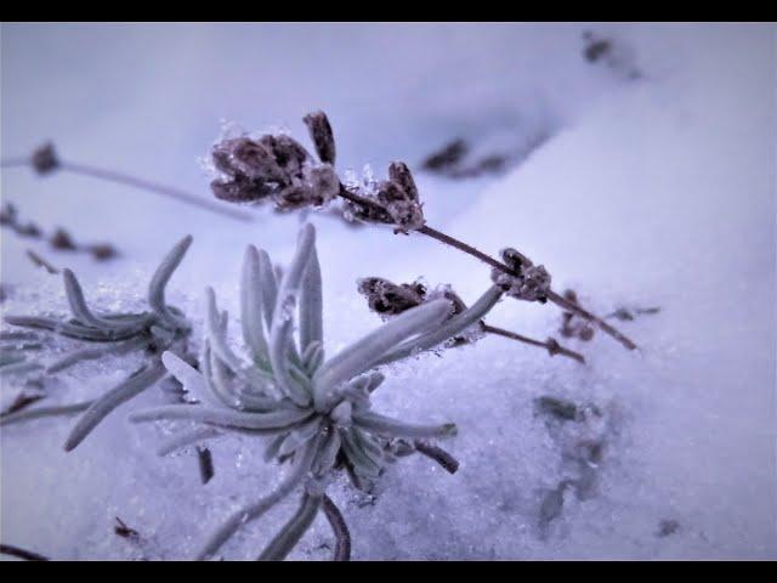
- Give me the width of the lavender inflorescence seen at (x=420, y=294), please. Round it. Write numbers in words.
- one centimetre
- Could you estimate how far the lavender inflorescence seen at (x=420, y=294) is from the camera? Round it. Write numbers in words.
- seventeen centimetres
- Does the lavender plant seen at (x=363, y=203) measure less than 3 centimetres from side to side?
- yes
